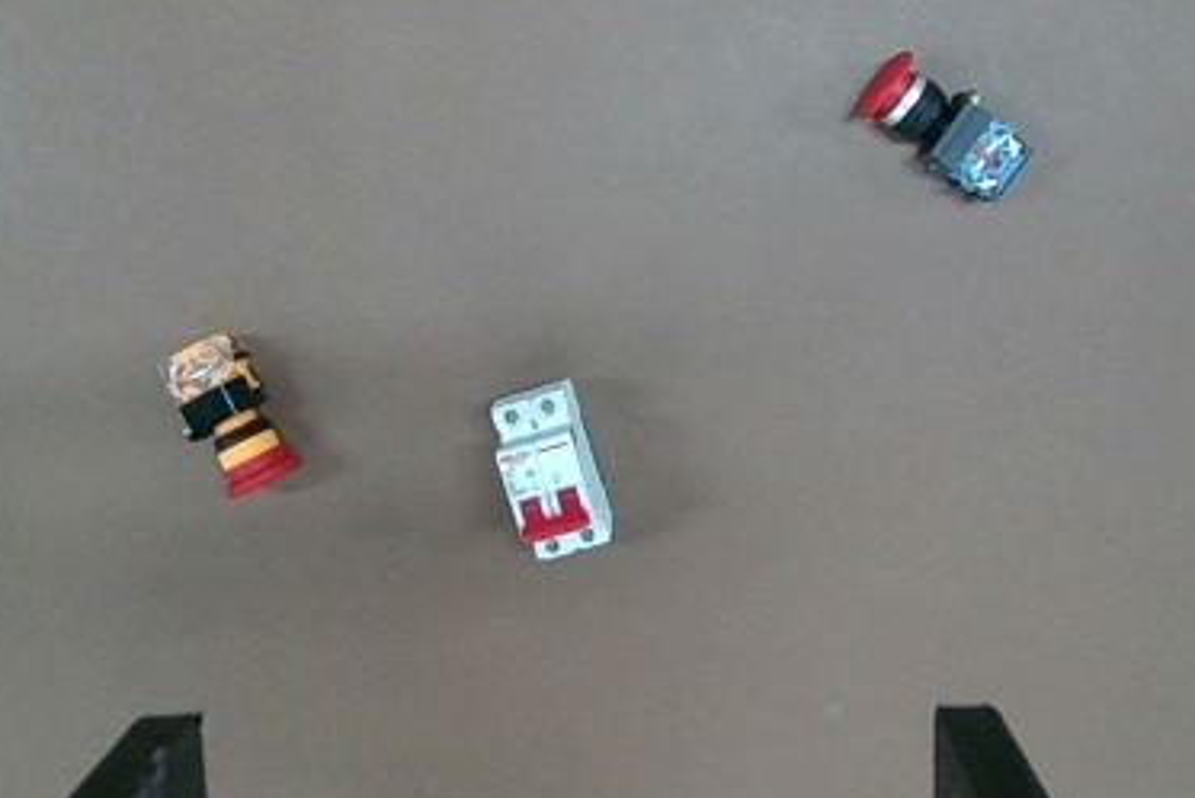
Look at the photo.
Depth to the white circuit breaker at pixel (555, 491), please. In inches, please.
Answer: 22.0 inches
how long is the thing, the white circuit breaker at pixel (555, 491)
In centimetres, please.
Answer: 7.7 centimetres
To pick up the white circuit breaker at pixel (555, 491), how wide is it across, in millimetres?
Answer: 43 millimetres
